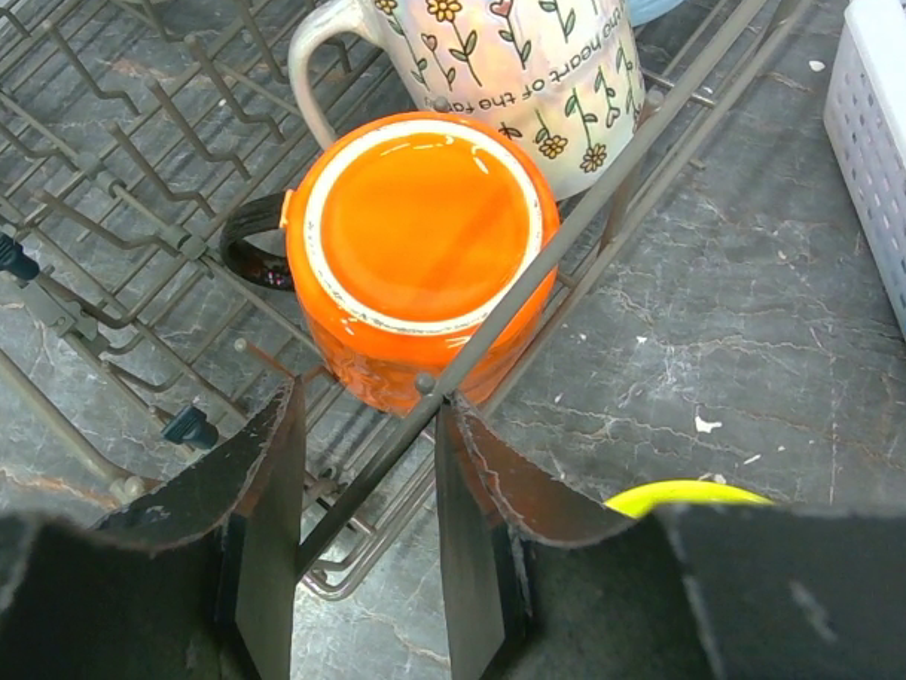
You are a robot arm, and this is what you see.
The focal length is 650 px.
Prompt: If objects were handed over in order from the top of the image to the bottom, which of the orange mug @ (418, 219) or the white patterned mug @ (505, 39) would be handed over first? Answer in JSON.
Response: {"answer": "the white patterned mug"}

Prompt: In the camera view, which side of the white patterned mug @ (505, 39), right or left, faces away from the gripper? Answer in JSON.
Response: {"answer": "right"}

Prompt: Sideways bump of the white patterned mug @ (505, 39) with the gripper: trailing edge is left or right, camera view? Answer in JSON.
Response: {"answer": "left"}

